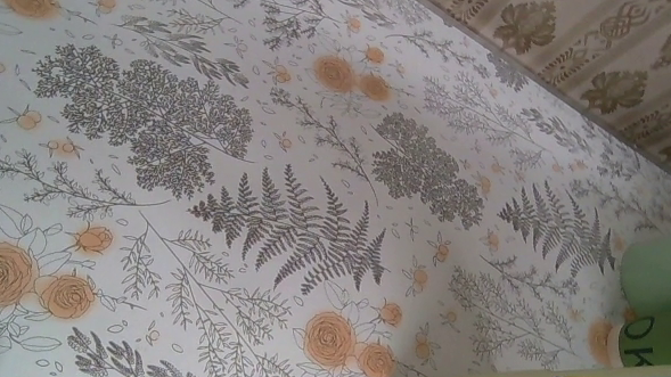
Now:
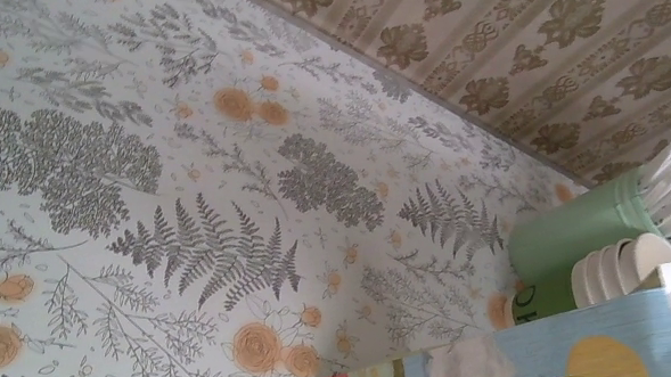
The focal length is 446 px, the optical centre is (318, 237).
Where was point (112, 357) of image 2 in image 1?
[180, 325]
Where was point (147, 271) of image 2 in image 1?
[226, 241]
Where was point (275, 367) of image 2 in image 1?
[346, 363]
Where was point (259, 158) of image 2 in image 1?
[354, 135]
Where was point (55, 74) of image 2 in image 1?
[157, 24]
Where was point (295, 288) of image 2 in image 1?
[378, 280]
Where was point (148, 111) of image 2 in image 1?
[245, 71]
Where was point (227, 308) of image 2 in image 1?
[303, 291]
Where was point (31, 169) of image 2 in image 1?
[123, 119]
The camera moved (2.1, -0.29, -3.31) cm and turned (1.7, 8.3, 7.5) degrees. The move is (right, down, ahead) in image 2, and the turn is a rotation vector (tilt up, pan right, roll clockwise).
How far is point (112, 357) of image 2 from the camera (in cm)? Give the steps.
Match in image 1: (180, 325)
Lens distortion: small
Without the rotation = (180, 325) rotated by (-1.7, -8.3, -7.5) degrees = (119, 367)
Shift in y = 367 − 357 = 10 px
Pixels from centre = 367 − 237 = 130 px
Depth = (focal length × move down − pixels from centre × move ahead) / shift = (446 × (-0.29) − 130 × (-3.31)) / 10 = (-129.34 − (-430.3)) / 10 = 300.96 / 10 = 30.1 cm
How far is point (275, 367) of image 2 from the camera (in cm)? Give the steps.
Match in image 1: (346, 363)
Lens distortion: small
Without the rotation = (346, 363) rotated by (-1.7, -8.3, -7.5) degrees = (299, 377)
Shift in x = 299 − 275 = 24 px
Pixels from centre = 299 − 318 = -19 px
Depth = (focal length × move right − pixels from centre × move ahead) / shift = (446 × 2.1 − (-19) × (-3.31)) / 24 = (936.6 − 62.89) / 24 = 873.71 / 24 = 36.4 cm
